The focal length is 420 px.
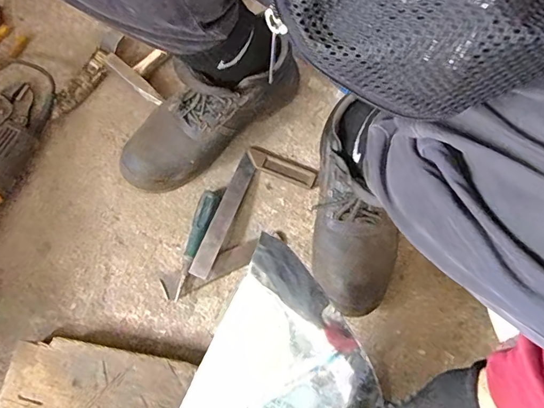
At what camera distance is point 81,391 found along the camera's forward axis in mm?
496

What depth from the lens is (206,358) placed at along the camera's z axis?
405 mm

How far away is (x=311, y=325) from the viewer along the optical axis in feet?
1.388

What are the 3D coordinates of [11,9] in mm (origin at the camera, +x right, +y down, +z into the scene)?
(-446, -333, 686)

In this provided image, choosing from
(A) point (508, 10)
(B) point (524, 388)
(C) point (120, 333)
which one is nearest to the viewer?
(A) point (508, 10)

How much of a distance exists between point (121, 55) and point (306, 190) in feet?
1.234

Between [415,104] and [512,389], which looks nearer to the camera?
[415,104]

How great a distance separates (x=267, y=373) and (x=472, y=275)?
231 millimetres

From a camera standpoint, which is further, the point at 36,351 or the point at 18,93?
the point at 18,93

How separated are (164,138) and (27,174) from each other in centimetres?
23.1

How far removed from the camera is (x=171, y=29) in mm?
375

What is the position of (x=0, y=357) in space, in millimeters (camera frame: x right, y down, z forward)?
(-361, 205, 534)

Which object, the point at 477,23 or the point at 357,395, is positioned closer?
the point at 477,23

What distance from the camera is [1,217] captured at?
0.581 metres

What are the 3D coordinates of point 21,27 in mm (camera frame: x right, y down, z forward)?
(-424, -299, 681)

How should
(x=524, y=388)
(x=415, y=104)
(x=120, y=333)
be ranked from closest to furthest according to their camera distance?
(x=415, y=104), (x=524, y=388), (x=120, y=333)

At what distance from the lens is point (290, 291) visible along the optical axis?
427 millimetres

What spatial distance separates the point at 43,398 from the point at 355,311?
395mm

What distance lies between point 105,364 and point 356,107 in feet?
1.482

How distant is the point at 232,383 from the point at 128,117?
43.3cm

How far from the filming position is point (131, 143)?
0.566 meters

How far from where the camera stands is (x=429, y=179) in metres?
0.279

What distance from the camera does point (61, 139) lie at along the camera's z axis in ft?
2.073
